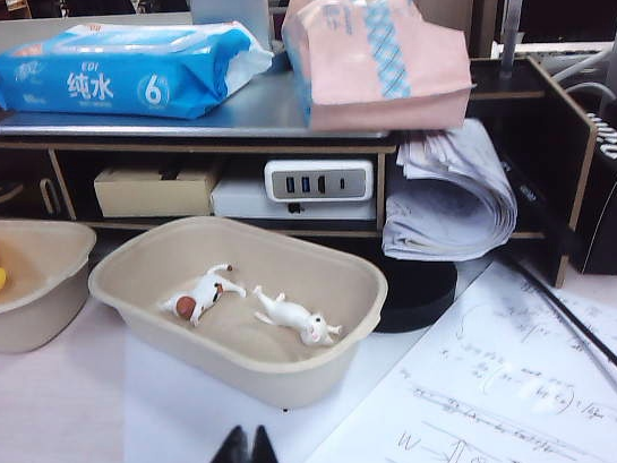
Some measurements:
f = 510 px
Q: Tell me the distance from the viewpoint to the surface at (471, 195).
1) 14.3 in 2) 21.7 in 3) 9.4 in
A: 1) 14.3 in
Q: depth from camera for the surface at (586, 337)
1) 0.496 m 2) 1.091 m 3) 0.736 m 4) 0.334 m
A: 4) 0.334 m
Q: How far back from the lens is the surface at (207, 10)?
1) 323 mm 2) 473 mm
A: 2) 473 mm
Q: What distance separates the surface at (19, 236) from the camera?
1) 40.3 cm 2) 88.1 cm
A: 1) 40.3 cm
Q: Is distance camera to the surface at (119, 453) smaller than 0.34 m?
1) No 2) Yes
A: 2) Yes
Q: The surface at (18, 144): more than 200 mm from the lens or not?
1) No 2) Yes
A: 2) Yes
